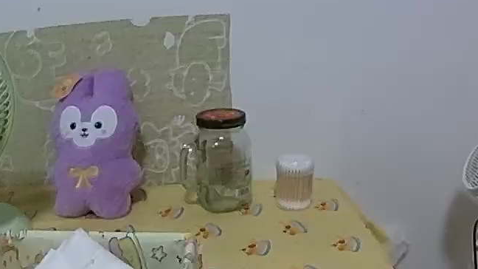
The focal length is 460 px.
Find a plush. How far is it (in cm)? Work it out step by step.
Pixel: (96, 122)
Edge pixels: (93, 72), (99, 216)
Size in pixels = √((99 − 93)² + (216 − 72)²) = 144 px
Actual size ≈ 22.6 cm
Distance = focal length × actual size / size in pixels = 460 × 22.6 / 144 = 72.2 cm
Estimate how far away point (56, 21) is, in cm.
68.7
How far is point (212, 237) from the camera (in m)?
0.607
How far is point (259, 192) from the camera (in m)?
0.735
